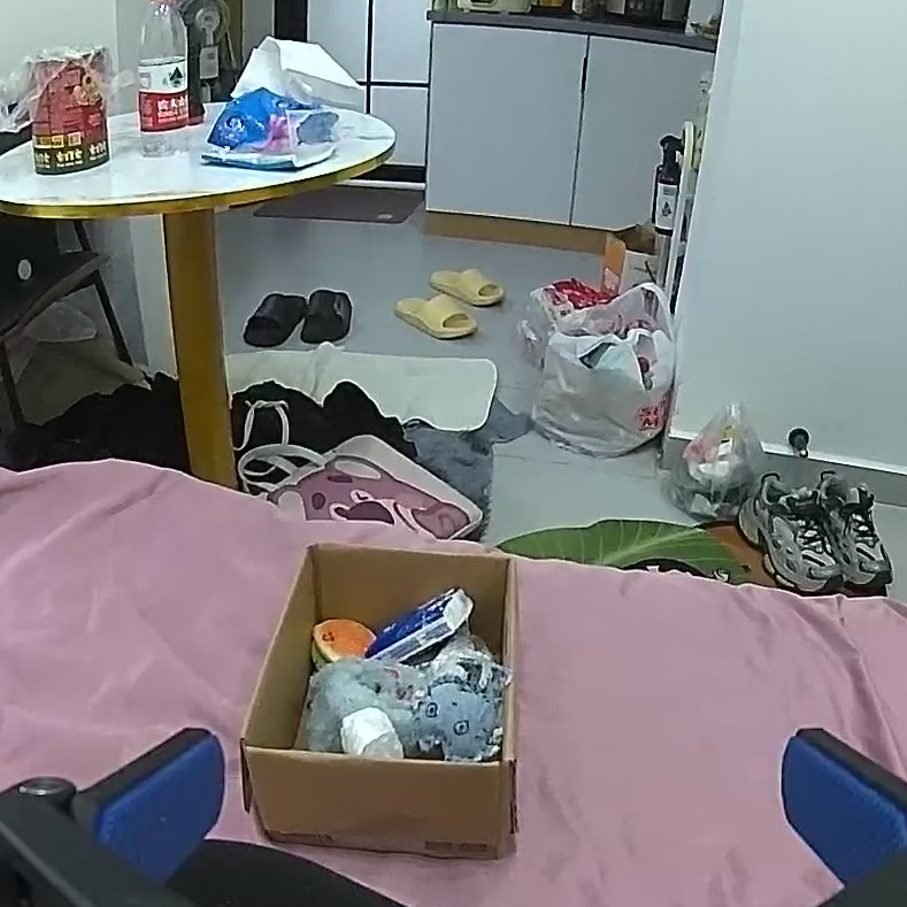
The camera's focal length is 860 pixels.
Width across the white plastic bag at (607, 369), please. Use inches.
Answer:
9.9 in
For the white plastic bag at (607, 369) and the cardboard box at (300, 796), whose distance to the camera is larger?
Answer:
the white plastic bag
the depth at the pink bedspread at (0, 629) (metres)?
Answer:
0.616 m
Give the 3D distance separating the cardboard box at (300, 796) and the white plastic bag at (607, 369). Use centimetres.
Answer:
121.8 cm
